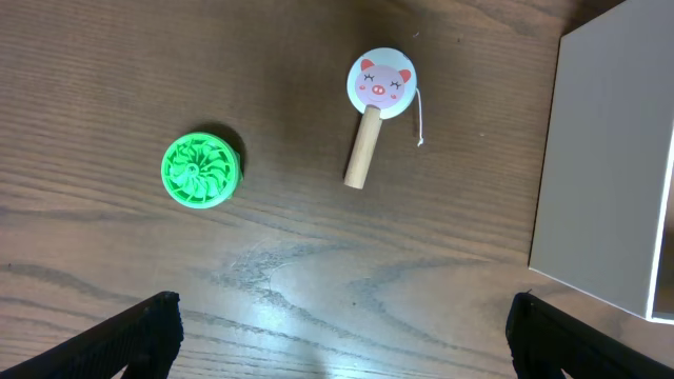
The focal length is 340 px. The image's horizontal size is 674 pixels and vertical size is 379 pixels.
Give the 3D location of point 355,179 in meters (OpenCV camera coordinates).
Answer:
(0.011, -0.008, 0.247)

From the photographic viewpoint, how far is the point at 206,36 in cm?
25.1

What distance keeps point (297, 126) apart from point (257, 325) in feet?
0.509

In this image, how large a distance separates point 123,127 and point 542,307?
278 millimetres

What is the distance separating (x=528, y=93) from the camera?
0.880 feet

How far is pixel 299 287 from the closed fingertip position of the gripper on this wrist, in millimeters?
175

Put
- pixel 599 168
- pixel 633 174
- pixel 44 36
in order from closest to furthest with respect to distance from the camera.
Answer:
1. pixel 633 174
2. pixel 599 168
3. pixel 44 36

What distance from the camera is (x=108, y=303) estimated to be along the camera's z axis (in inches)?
10.01

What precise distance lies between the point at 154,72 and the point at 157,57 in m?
0.011

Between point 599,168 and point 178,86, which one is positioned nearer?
point 599,168

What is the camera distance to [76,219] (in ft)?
0.822

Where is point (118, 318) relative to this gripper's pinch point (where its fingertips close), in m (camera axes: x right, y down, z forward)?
(-0.048, -0.005, -0.020)

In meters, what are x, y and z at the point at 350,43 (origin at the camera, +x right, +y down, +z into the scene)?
(0.008, -0.111, 0.258)

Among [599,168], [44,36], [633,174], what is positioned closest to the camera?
[633,174]

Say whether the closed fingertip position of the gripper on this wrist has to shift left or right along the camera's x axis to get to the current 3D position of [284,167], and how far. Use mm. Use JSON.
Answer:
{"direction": "left", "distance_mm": 41}

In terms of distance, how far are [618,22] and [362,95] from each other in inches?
6.71

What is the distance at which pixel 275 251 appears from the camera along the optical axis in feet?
0.855

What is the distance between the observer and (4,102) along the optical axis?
9.62 inches

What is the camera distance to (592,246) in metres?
0.214

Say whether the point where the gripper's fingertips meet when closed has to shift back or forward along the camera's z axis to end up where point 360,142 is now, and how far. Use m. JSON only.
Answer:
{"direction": "forward", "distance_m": 0.149}

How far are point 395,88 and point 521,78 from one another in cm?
11.0

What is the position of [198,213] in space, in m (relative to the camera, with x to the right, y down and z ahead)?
(-0.106, 0.017, 0.256)

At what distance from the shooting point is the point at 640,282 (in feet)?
0.584

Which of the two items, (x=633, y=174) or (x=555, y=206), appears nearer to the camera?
(x=633, y=174)

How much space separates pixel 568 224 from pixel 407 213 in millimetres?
112

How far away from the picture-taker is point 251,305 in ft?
0.856

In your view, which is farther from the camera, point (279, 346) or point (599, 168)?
point (279, 346)
